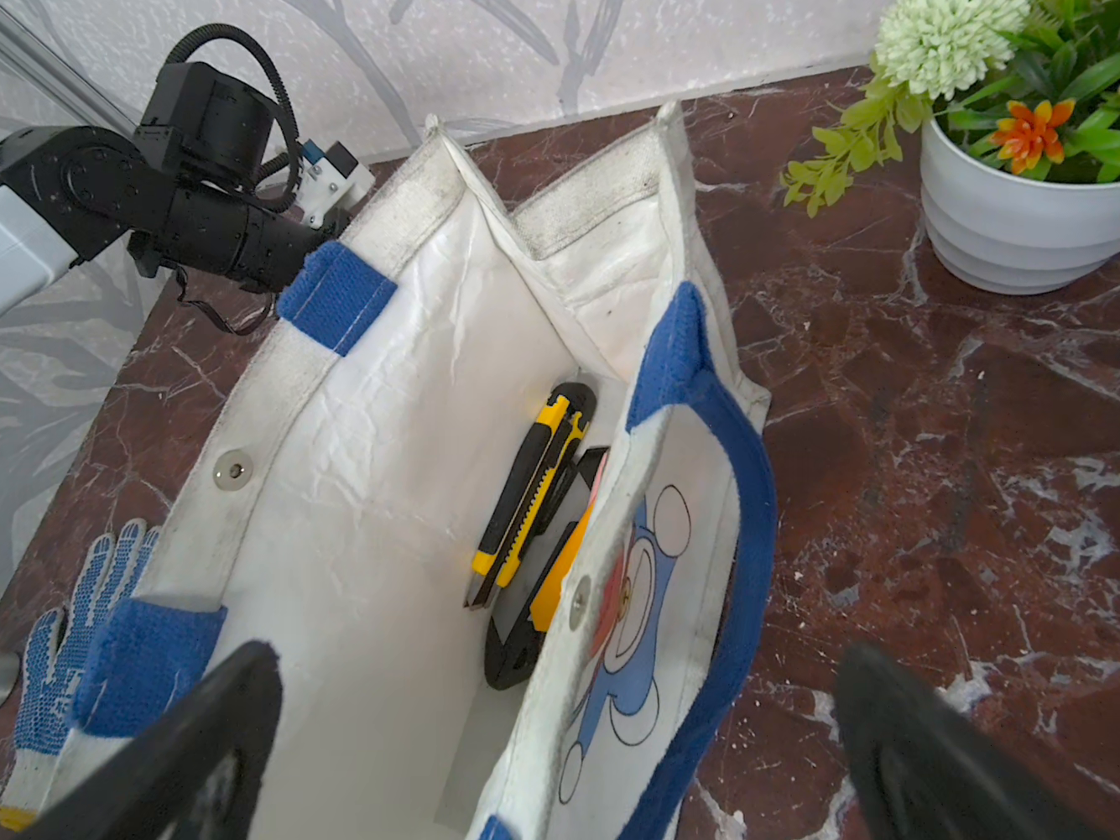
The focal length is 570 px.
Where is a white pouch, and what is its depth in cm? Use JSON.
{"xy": [462, 304], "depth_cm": 29.0}
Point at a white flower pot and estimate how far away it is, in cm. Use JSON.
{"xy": [1021, 233], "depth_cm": 29.8}
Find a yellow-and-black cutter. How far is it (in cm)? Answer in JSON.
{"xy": [546, 454], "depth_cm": 39.0}
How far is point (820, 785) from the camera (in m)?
0.286
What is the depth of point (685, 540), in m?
0.338
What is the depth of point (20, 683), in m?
0.518
